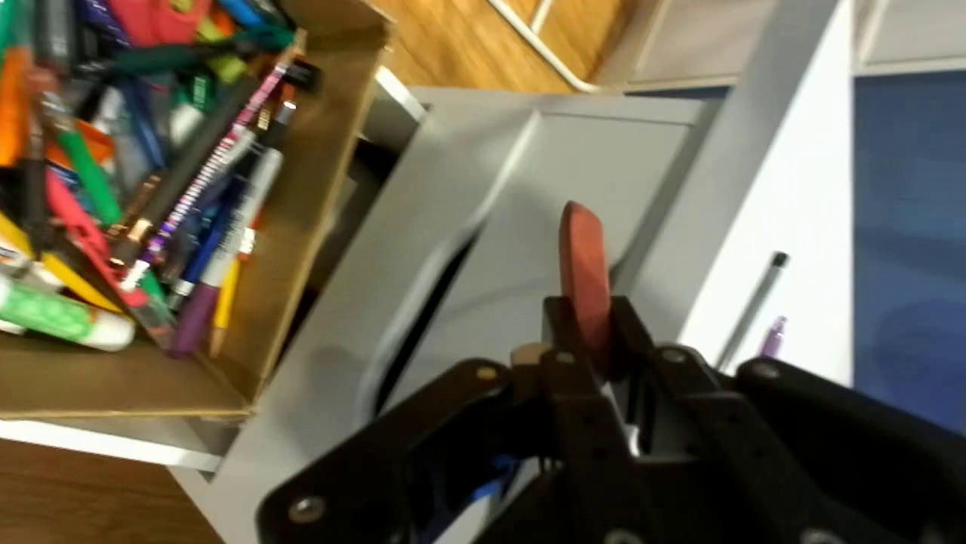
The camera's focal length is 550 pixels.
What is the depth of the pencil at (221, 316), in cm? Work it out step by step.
Real span ~ 5.7 cm
Opposite edges: (213, 358), (233, 262)
Span in the image = sqrt((233 - 213)**2 + (358 - 262)**2) = 98 px
Distance from the camera = focal length * real span / span in the image = 550 * 5.7 / 98 = 32.0 cm
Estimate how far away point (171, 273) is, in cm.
30.8
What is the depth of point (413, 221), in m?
0.386
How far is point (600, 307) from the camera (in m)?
0.157
